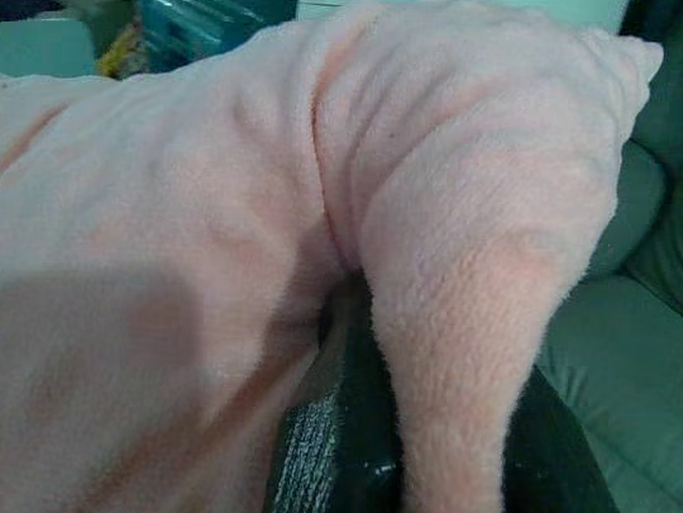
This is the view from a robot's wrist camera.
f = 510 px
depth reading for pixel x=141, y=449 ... 9 cm.
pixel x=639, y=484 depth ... 52 cm.
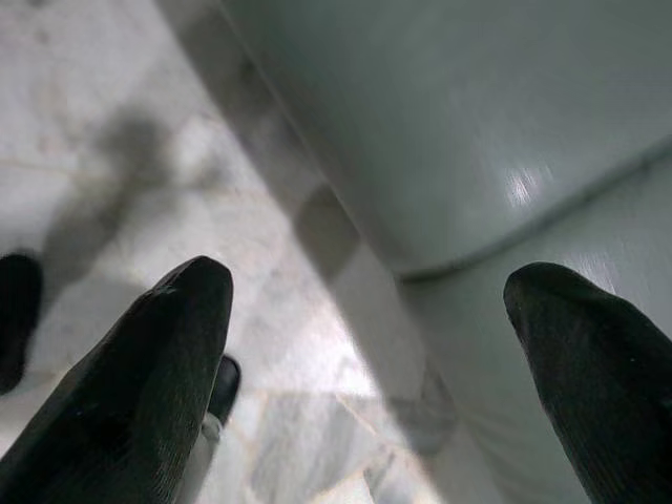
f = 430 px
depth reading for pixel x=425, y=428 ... 68 cm.
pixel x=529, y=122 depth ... 23 cm.
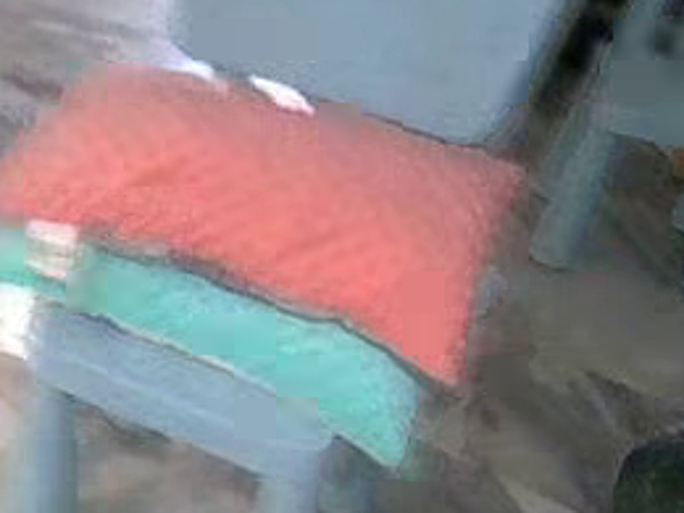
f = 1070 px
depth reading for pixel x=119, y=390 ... 92 cm.
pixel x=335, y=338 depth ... 91 cm.
